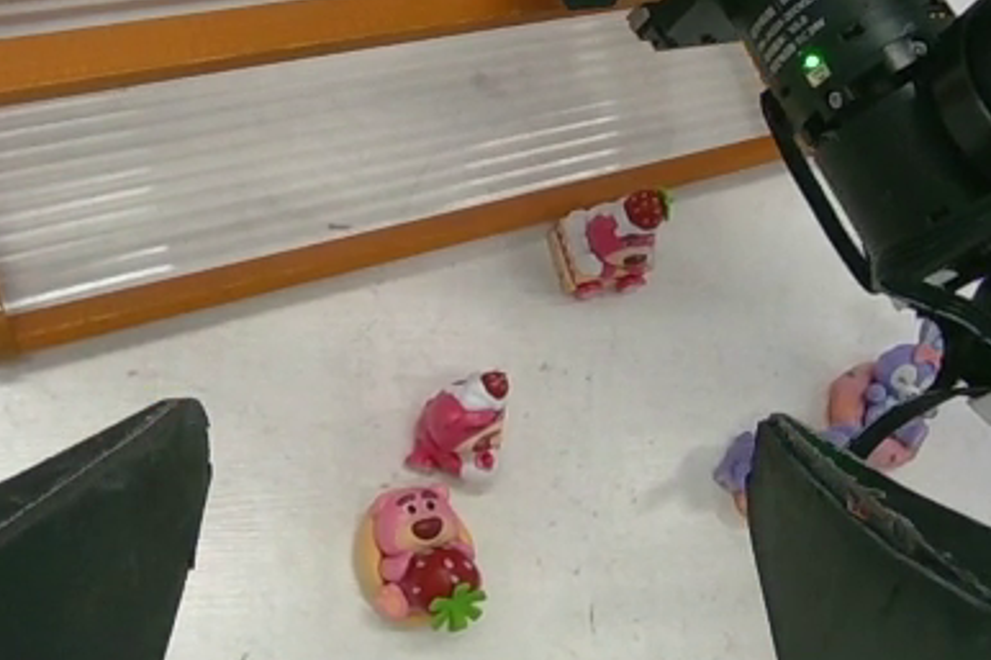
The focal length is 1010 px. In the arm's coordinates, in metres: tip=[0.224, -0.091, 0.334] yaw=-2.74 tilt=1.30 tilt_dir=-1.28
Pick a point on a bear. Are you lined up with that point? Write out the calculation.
Bear: pixel (419, 553)
Spot straight below the gripper: (223, 619)
Gap right in the image ≈ 0.075 m
Gap up in the image ≈ 0.028 m
Image right, in the arm's axes = (cos(yaw), sin(yaw)) = (cos(-2.74), sin(-2.74)) = (-0.920, -0.391)
Image up, in the arm's axes = (-sin(yaw), cos(yaw)) = (0.391, -0.920)
Move = gap right · image right + gap up · image up = 0.075 · (-0.920, -0.391) + 0.028 · (0.391, -0.920) = (-0.058, -0.055) m
New position = tip + move = (0.224, -0.091) + (-0.058, -0.055) = (0.166, -0.146) m
Length of the move = √((-0.058)² + (-0.055)²) = 0.080 m
Lined up (within 0.02 m)? 0.080 ≥ 0.02, so no
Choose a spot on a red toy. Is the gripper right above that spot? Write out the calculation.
Red toy: pixel (460, 425)
Spot straight below the gripper: (223, 619)
Gap right in the image ≈ 0.087 m
Gap up in the image ≈ 0.082 m
Image right, in the arm's axes = (cos(yaw), sin(yaw)) = (cos(-2.74), sin(-2.74)) = (-0.920, -0.391)
Image up, in the arm's axes = (-sin(yaw), cos(yaw)) = (0.391, -0.920)
Move = gap right · image right + gap up · image up = 0.087 · (-0.920, -0.391) + 0.082 · (0.391, -0.920) = (-0.048, -0.109) m
New position = tip + move = (0.224, -0.091) + (-0.048, -0.109) = (0.176, -0.200) m
Length of the move = √((-0.048)² + (-0.109)²) = 0.119 m
Lined up (within 0.02 m)? 0.119 ≥ 0.02, so no
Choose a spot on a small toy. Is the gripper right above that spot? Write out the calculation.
Small toy: pixel (609, 242)
Spot straight below the gripper: (223, 619)
Gap right in the image ≈ 0.164 m
Gap up in the image ≈ 0.188 m
Image right, in the arm's axes = (cos(yaw), sin(yaw)) = (cos(-2.74), sin(-2.74)) = (-0.920, -0.391)
Image up, in the arm's axes = (-sin(yaw), cos(yaw)) = (0.391, -0.920)
Move = gap right · image right + gap up · image up = 0.164 · (-0.920, -0.391) + 0.188 · (0.391, -0.920) = (-0.077, -0.237) m
New position = tip + move = (0.224, -0.091) + (-0.077, -0.237) = (0.147, -0.328) m
Length of the move = √((-0.077)² + (-0.237)²) = 0.249 m
Lined up (within 0.02 m)? 0.249 ≥ 0.02, so no
